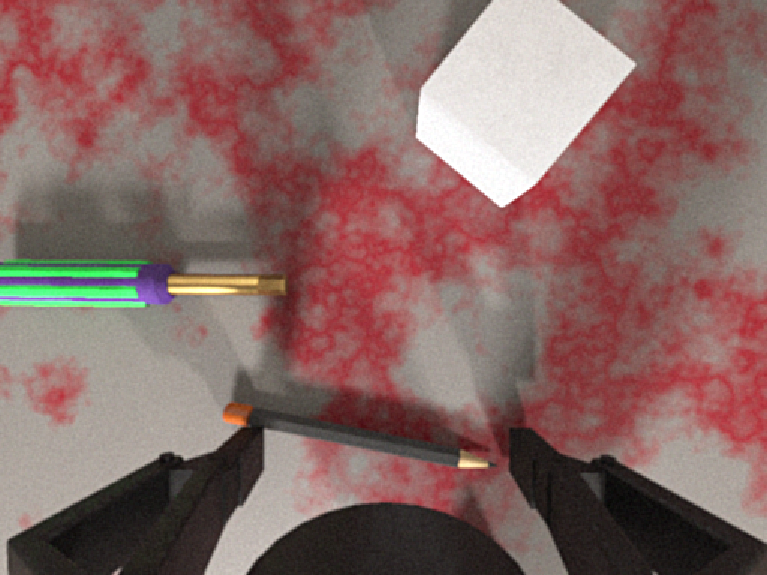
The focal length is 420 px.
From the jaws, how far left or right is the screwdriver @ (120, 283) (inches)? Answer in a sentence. Lining my fingers up with the screwdriver @ (120, 283) takes a sideways move of 3.9 in left.
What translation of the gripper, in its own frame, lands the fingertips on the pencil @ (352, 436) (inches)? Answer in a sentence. In gripper coordinates, the offset from the fingertips to the pencil @ (352, 436) is 0.5 in left, 0.2 in up and 0.0 in back.
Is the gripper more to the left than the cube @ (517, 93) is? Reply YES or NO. YES.
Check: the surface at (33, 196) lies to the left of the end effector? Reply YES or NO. YES.
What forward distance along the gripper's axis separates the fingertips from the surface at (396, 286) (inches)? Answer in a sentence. Along the gripper's pointing direction, the surface at (396, 286) lies ahead of the fingertips by 0.3 in.
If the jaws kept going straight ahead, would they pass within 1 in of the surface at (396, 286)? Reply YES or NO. NO.
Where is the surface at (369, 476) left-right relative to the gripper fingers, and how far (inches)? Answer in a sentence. Measured left/right from the fingertips, the surface at (369, 476) sits 0.3 in left.
